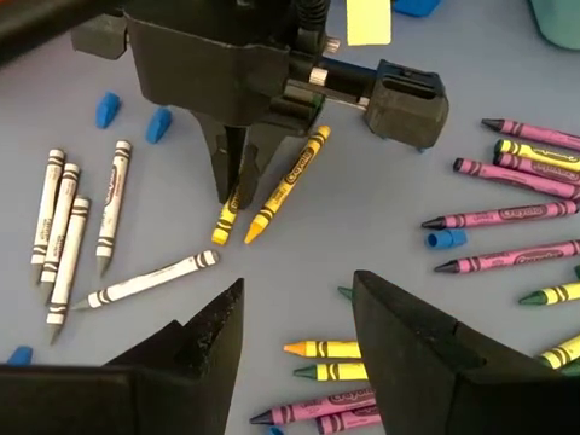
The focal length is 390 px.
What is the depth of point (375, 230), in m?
0.238
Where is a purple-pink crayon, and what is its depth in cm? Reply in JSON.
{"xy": [570, 248], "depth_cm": 22.2}
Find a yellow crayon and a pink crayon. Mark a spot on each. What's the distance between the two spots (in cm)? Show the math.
Yellow crayon: at (320, 139), depth ≈ 25.2 cm
Pink crayon: at (485, 170), depth ≈ 23.9 cm
Gap across the image ≈ 10.1 cm
Depth gap = 25.2 − 23.9 = 1.3 cm
Total distance = √(gap across the image² + depth gap²) = √(10.1² + 1.3²) = 10.2 cm
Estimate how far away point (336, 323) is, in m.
0.223
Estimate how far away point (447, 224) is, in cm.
23.1
